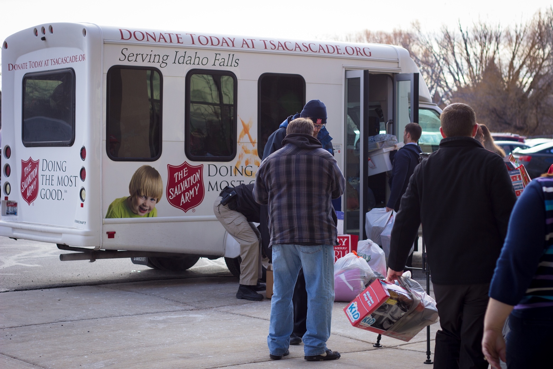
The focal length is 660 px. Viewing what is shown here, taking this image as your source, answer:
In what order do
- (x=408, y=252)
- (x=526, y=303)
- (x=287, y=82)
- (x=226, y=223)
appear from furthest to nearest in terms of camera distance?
1. (x=287, y=82)
2. (x=226, y=223)
3. (x=408, y=252)
4. (x=526, y=303)

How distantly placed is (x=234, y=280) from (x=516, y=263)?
19.9 feet

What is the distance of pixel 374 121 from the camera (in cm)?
883

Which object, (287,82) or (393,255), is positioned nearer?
(393,255)

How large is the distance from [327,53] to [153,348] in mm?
4623

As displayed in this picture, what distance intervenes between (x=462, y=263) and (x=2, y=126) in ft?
21.0

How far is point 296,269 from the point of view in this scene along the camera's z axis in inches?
182

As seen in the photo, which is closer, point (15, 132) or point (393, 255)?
point (393, 255)

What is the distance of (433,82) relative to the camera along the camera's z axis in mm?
45406

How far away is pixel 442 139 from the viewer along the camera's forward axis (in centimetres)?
343

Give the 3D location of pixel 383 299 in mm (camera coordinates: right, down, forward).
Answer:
(633, 682, 3891)

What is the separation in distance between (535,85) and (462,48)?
19.7 feet

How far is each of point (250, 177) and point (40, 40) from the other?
2892 millimetres

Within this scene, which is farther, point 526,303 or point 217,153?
point 217,153

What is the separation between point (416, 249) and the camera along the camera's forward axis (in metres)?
8.95

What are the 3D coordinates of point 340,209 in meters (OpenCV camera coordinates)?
(0.68, 0.26, 6.95)

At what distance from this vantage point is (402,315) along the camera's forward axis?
13.1 ft

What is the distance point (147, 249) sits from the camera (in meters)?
7.20

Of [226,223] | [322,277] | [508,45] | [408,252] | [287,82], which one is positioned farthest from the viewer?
[508,45]

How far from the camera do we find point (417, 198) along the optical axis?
3.47 meters

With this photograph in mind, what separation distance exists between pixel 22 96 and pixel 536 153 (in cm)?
1475

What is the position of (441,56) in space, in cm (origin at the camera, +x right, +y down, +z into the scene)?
(1139, -879, 4516)

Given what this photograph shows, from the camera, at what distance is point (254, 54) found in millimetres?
7777
